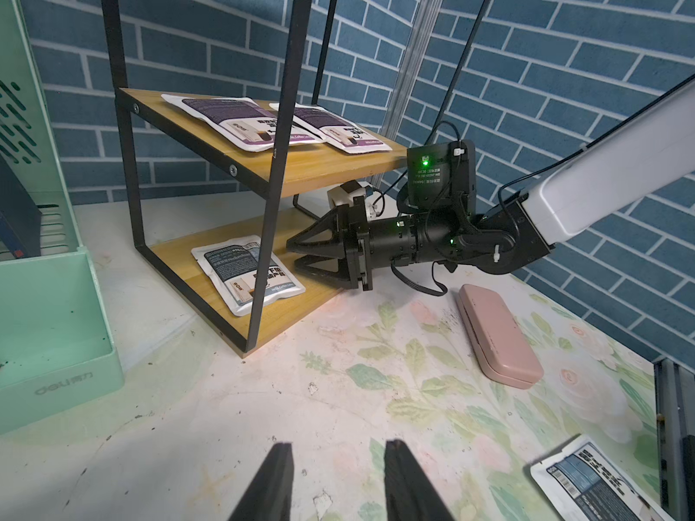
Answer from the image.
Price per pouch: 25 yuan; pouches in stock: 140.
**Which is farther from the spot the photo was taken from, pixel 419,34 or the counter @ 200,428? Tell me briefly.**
Pixel 419,34, I'd say.

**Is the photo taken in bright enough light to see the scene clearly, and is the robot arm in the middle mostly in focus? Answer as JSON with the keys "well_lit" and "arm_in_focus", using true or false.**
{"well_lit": true, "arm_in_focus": true}

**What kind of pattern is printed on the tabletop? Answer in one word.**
Floral

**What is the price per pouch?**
The price per pouch is 25 yuan.

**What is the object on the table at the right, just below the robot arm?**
It is a pink case with rounded corners.

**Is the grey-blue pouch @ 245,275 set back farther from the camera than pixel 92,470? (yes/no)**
Yes.

